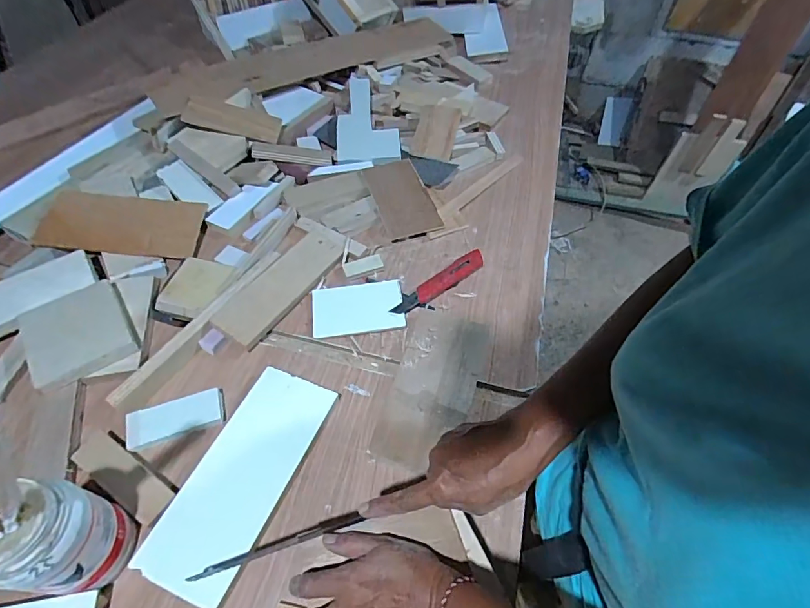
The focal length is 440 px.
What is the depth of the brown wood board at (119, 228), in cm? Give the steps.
Edges: (42, 217), (199, 235)
True span ≈ 23.8 cm
Apparent span = √((199 - 42)² + (235 - 217)²) = 158 px
Depth = focal length · true span / apparent span = 440 · 23.8 / 158 = 66.3 cm
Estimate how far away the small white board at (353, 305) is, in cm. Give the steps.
Edges: (312, 311), (402, 300)
True span ≈ 12.4 cm
Apparent span = √((402 - 312)² + (311 - 300)²) = 91 px
Depth = focal length · true span / apparent span = 440 · 12.4 / 91 = 60.0 cm
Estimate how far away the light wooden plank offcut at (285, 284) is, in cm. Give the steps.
Edges: (236, 341), (343, 238)
True span ≈ 20.5 cm
Apparent span = √((343 - 236)² + (341 - 238)²) = 149 px
Depth = focal length · true span / apparent span = 440 · 20.5 / 149 = 60.5 cm
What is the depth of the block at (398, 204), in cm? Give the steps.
Edges: (387, 163), (418, 235)
True span ≈ 12.9 cm
Apparent span = √((418 - 387)² + (235 - 163)²) = 78 px
Depth = focal length · true span / apparent span = 440 · 12.9 / 78 = 72.8 cm
